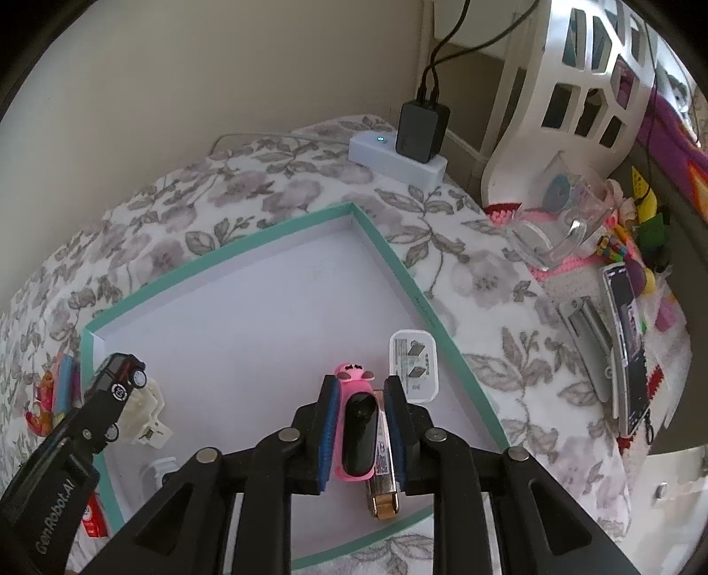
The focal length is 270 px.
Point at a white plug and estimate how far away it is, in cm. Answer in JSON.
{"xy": [413, 367], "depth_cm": 14.5}
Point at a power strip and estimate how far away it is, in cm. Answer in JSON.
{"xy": [393, 159], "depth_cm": 27.3}
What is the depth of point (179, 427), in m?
0.160
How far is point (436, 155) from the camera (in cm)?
27.2
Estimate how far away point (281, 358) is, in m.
0.189
